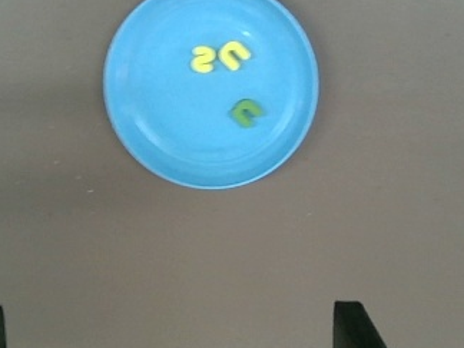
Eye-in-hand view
From what the wrist cam shows, up or down to be dead-on the blue plate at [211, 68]?
=> Up
How far must the jaws travel forward to reach the level of the blue plate?
=> 14.5 inches
Tell me the sideways offset of the blue plate relative to the end effector.
=> Right 0.5 inches
